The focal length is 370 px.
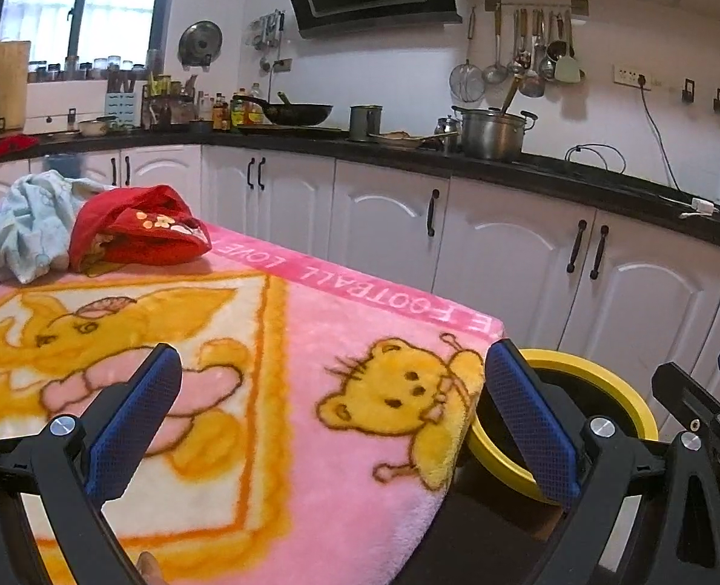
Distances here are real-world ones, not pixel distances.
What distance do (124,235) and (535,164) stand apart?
4.202 ft

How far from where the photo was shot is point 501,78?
3.906 feet

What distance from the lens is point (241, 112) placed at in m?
1.829

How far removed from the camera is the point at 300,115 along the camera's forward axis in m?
1.411

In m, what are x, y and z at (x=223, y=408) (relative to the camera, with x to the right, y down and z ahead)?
(-0.109, 0.097, 0.281)

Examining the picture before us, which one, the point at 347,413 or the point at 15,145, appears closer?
the point at 347,413

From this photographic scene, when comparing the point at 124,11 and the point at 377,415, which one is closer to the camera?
the point at 377,415

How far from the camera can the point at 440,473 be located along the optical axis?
261mm

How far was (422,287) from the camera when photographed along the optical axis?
1.062m

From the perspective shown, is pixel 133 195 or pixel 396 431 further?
pixel 133 195

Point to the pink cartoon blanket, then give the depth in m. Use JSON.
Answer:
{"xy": [232, 347], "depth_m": 0.361}

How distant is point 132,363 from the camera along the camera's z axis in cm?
30.4

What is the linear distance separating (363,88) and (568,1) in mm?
1034

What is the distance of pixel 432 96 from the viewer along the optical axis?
1391mm

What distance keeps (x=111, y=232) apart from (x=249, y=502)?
0.456 metres

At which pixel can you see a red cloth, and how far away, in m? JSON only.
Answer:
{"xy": [135, 231], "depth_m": 0.452}

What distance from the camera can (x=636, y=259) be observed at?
2.238ft

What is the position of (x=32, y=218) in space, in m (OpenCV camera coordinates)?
(-0.495, -0.095, 0.396)

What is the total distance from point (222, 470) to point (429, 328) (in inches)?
11.71
